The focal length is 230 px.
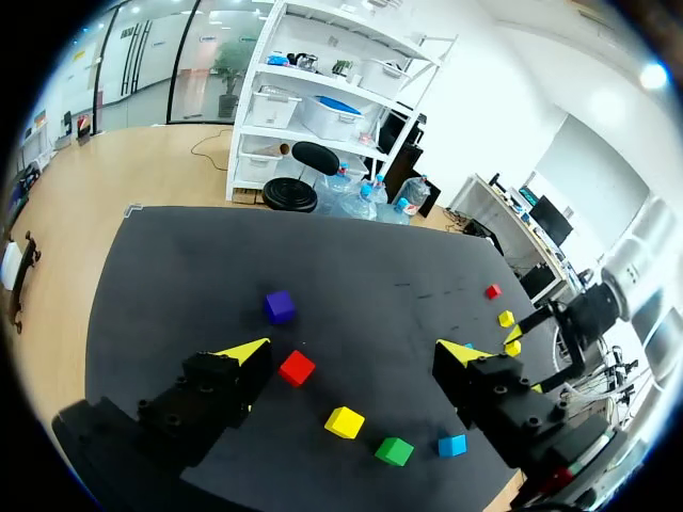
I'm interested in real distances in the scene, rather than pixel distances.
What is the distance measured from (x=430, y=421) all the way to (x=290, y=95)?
1.523 meters

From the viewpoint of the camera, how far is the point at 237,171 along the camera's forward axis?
4.239 feet

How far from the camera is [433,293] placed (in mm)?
446

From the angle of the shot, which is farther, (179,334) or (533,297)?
(533,297)

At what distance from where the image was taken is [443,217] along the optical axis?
8.535 ft

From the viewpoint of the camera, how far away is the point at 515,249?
2541mm

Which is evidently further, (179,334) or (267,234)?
(267,234)

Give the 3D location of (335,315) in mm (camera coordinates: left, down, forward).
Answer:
(24, 80, 323)

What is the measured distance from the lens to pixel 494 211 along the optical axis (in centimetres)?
276.1

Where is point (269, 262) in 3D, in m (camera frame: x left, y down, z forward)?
(0.128, 0.003, 0.333)

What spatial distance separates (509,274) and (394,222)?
2.595 feet

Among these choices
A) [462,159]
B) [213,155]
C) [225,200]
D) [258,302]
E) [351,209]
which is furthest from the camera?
[462,159]

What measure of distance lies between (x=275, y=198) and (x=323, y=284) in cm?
87.4

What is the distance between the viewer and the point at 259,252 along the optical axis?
13.30 inches

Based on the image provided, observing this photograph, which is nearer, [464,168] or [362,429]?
[362,429]

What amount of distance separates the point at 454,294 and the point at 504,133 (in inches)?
112.41

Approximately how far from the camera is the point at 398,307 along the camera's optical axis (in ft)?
1.249

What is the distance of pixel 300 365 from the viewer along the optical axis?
0.225 m

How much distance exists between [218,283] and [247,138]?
1.447 meters

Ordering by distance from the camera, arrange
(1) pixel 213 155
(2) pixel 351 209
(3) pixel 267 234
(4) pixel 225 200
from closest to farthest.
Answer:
(3) pixel 267 234, (2) pixel 351 209, (4) pixel 225 200, (1) pixel 213 155

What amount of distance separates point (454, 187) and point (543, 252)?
1.399m

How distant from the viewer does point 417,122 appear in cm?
169.6

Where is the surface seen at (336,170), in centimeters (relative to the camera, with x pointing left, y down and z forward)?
(8.4, -49.6, 115.6)
